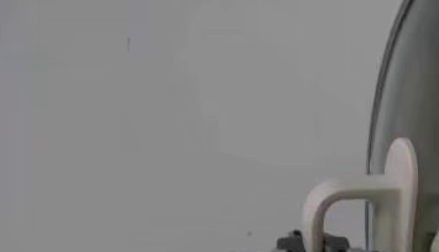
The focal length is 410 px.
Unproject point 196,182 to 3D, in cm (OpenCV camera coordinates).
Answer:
(-2.6, 6.7, 48.9)

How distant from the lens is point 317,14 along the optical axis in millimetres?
455

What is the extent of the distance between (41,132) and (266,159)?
0.263 metres

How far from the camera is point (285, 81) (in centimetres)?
46.8

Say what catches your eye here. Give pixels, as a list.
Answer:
- round glass lid (434, 63)

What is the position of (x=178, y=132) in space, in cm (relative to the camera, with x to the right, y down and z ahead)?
(-4.5, 0.8, 48.7)

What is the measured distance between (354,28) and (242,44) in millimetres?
129

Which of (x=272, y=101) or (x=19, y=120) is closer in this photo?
(x=272, y=101)

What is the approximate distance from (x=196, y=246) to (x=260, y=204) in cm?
9.1

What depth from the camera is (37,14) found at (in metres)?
0.503

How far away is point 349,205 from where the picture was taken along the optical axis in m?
0.476

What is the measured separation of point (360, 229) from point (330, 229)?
0.121 ft

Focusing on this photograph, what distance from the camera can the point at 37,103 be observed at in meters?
0.509

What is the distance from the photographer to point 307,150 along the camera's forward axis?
1.546 ft

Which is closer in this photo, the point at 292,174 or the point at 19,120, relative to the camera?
the point at 292,174

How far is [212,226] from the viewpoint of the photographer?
490 millimetres

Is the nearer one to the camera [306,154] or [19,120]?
[306,154]

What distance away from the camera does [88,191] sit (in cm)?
50.6
